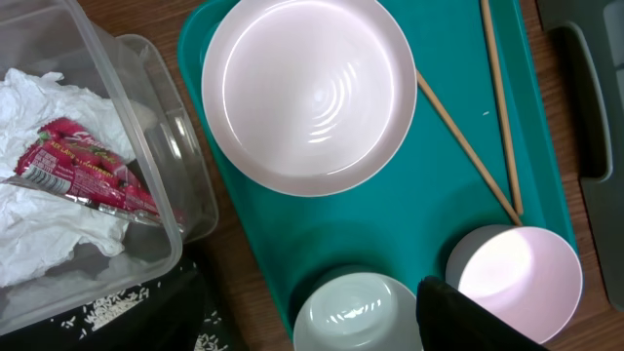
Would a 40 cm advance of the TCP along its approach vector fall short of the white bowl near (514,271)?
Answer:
no
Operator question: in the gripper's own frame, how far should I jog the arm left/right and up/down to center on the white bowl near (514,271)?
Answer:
It's 8.3 in right and 6.4 in down.
